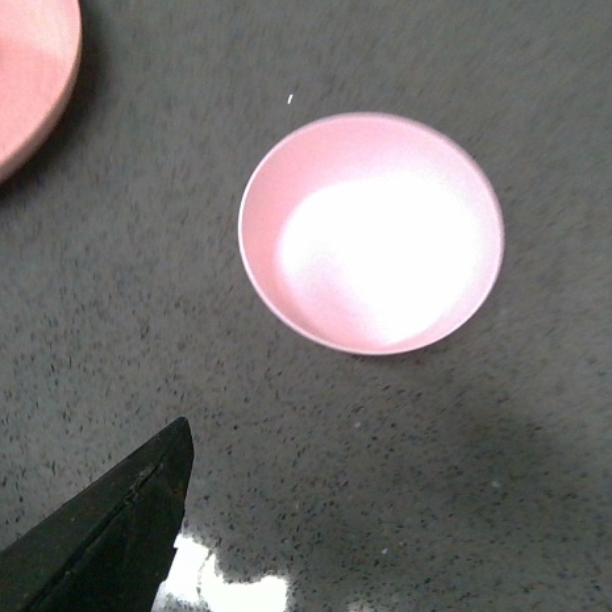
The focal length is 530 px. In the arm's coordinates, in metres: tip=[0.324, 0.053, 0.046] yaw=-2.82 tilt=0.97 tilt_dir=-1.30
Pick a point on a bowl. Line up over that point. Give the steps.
Bowl: at (373, 233)
Where the gripper would land: (343, 507)
Gap right in the image ≈ 0.012 m
Gap up in the image ≈ 0.143 m
Image right, in the arm's axes = (cos(yaw), sin(yaw)) = (cos(-2.82), sin(-2.82)) = (-0.949, -0.316)
Image up, in the arm's axes = (-sin(yaw), cos(yaw)) = (0.316, -0.949)
Move = gap right × image right + gap up × image up = 0.012 × (-0.949, -0.316) + 0.143 × (0.316, -0.949) = (0.034, -0.139) m
Goal = tip + move = (0.324, 0.053) + (0.034, -0.139) = (0.358, -0.086) m
Length of the move = √(0.034² + (-0.139)²) = 0.143 m
Lined up to begin with (within 0.02 m)? 0.143 ≥ 0.02, so no
